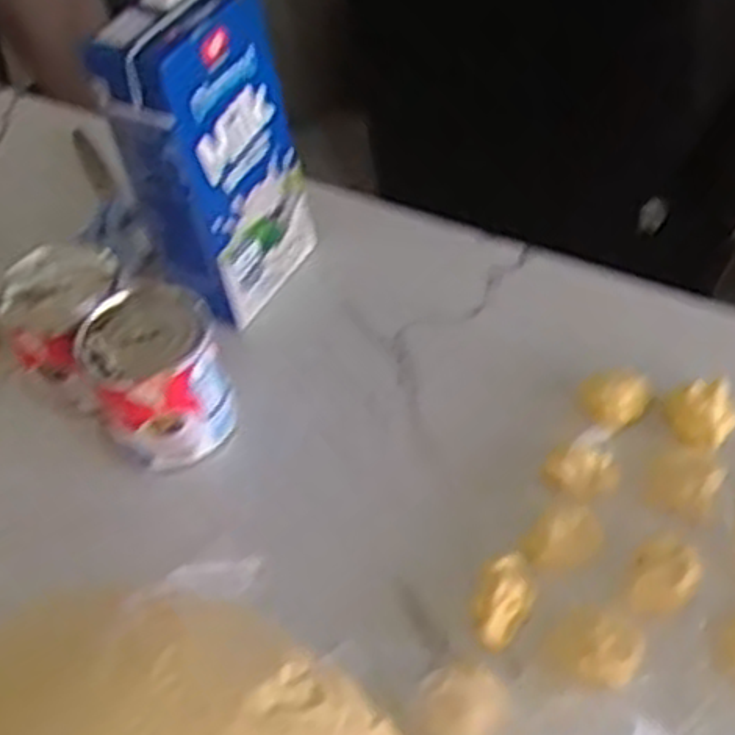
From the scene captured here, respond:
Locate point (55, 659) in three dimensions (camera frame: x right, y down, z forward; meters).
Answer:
(-0.142, 0.133, 0.496)

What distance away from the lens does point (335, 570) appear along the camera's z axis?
576 mm

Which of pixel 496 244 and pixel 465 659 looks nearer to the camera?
pixel 465 659

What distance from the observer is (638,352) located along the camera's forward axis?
62.9 centimetres

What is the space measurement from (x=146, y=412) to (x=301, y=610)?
138mm

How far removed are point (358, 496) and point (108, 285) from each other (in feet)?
0.616

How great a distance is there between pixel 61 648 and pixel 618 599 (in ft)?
0.863

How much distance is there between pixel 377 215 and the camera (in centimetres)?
80.3

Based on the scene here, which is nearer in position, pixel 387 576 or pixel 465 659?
pixel 465 659

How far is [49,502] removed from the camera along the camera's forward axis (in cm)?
63.4

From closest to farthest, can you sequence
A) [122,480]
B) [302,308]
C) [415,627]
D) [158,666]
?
[158,666], [415,627], [122,480], [302,308]

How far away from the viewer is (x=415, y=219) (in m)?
0.771

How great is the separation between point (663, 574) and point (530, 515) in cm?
8.2

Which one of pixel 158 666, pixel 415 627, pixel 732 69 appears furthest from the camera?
pixel 732 69

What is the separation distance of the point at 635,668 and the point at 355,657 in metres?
0.131

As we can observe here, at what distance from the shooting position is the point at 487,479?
601 mm

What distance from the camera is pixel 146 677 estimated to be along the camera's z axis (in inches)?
18.71

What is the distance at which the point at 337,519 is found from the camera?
1.977 ft

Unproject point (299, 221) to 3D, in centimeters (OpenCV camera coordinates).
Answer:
(-4.4, -9.5, 70.8)

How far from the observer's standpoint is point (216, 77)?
23.34 inches

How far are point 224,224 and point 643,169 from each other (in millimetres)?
1123

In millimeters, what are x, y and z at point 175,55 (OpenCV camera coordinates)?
(-100, -163, 570)

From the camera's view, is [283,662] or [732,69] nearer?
[283,662]
